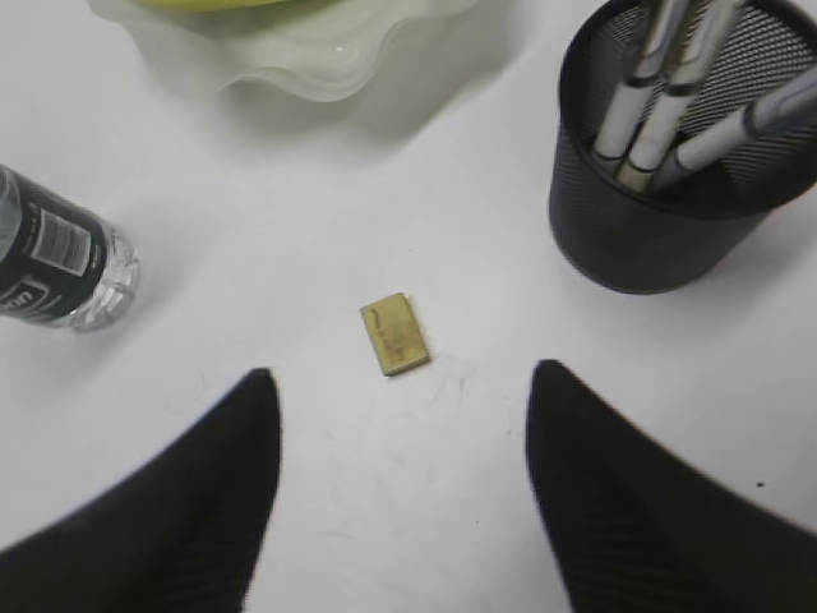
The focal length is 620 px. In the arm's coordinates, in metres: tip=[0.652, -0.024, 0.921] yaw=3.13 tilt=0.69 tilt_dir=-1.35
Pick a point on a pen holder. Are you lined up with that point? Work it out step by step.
Pen holder: pixel (636, 243)
Going straight down, the gripper lands at: (463, 424)
Offset right in the image ≈ 0.063 m
Offset up in the image ≈ 0.057 m
Image right, in the arm's axes = (cos(yaw), sin(yaw)) = (cos(3.13), sin(3.13)) = (-1.000, 0.012)
Image up, in the arm's axes = (-sin(yaw), cos(yaw)) = (-0.012, -1.000)
Move = offset right * image right + offset up * image up = 0.063 * (-1.000, 0.012) + 0.057 * (-0.012, -1.000) = (-0.064, -0.056) m
Target = tip + move = (0.652, -0.024) + (-0.064, -0.056) = (0.588, -0.080) m
Distance to move = sqrt((-0.064)^2 + (-0.056)^2) = 0.085 m
Lined up (within 0.02 m)? 0.085 >= 0.02, so no
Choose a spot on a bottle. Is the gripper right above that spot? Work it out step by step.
Bottle: pixel (69, 267)
Going straight down, the gripper lands at: (463, 424)
Offset right in the image ≈ -0.158 m
Offset up in the image ≈ 0.065 m
Image right, in the arm's axes = (cos(yaw), sin(yaw)) = (cos(3.13), sin(3.13)) = (-1.000, 0.012)
Image up, in the arm's axes = (-sin(yaw), cos(yaw)) = (-0.012, -1.000)
Move = offset right * image right + offset up * image up = -0.158 * (-1.000, 0.012) + 0.065 * (-0.012, -1.000) = (0.157, -0.067) m
Target = tip + move = (0.652, -0.024) + (0.157, -0.067) = (0.809, -0.091) m
Distance to move = sqrt(0.157^2 + (-0.067)^2) = 0.171 m
Lined up (within 0.02 m)? 0.171 >= 0.02, so no
